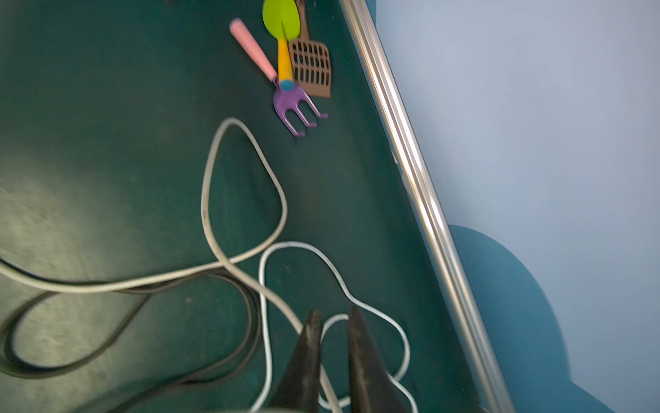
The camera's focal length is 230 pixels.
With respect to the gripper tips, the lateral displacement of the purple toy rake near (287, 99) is 3.2 inches to the left.
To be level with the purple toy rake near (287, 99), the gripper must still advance 15.1 inches.
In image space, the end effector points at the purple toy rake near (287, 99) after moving up.
